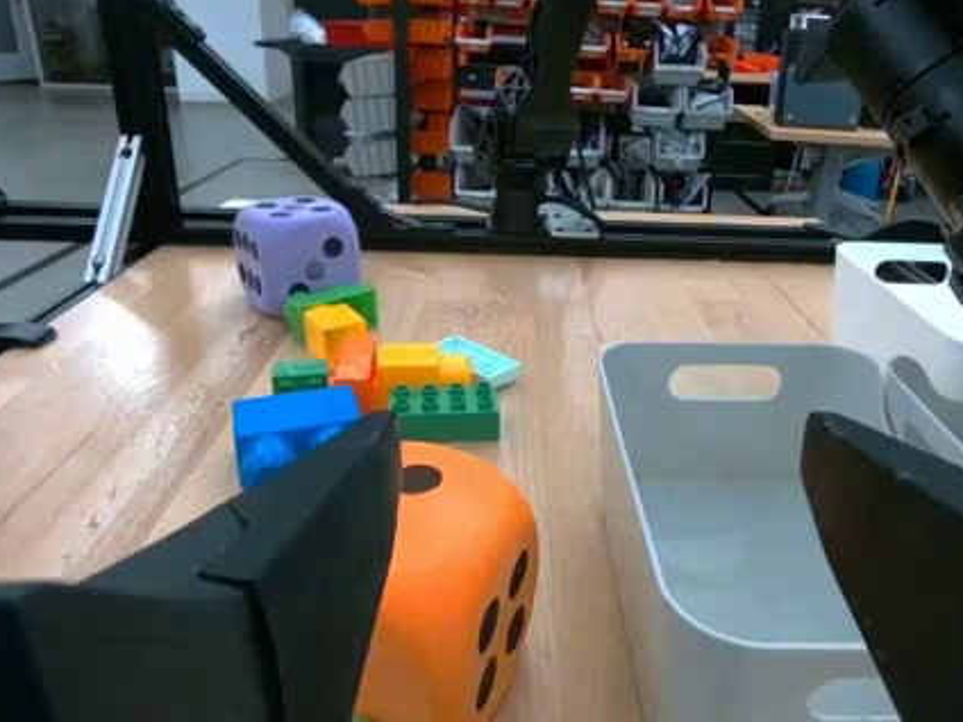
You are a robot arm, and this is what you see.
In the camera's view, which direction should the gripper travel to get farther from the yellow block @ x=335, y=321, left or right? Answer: Right.
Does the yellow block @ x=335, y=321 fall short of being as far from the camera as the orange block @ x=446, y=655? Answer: No.
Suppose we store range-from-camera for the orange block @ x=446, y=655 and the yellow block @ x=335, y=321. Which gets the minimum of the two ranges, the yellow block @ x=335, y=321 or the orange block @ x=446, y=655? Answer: The orange block.
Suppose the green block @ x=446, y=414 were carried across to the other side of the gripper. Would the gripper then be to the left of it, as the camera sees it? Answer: Yes.
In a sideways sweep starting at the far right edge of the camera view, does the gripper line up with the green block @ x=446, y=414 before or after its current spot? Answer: After.
